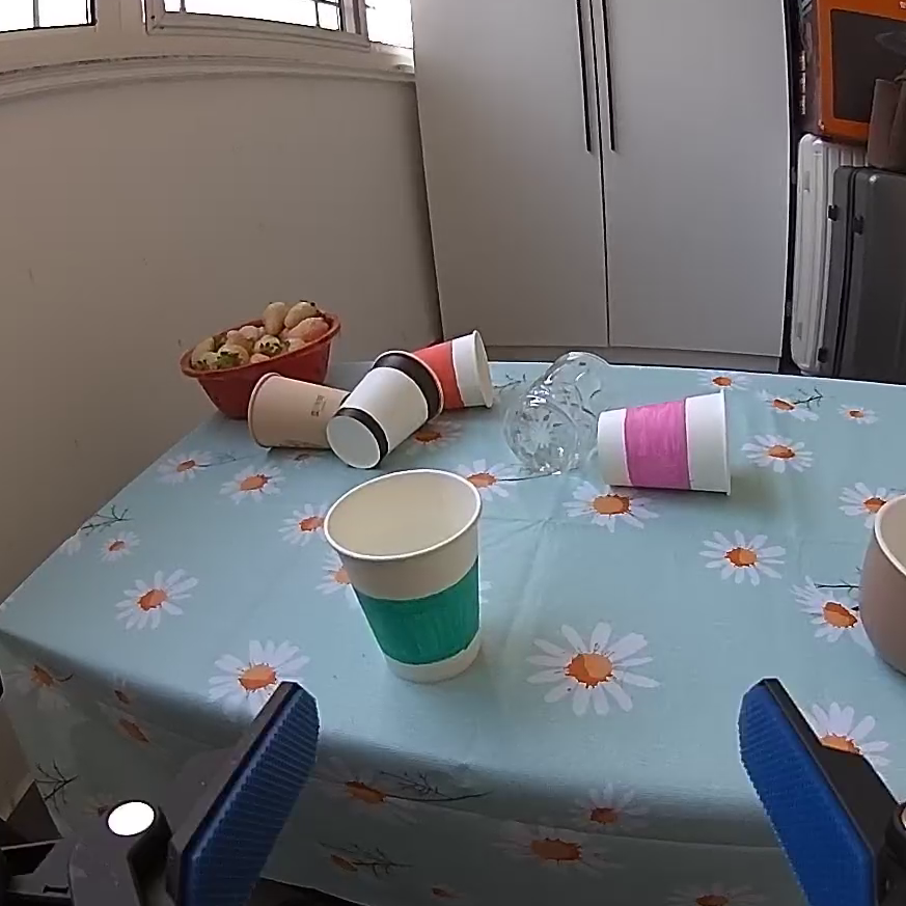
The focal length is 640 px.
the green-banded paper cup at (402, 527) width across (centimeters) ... 6.0
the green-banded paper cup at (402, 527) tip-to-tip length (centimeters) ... 10.4
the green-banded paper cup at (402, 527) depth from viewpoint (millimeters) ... 315
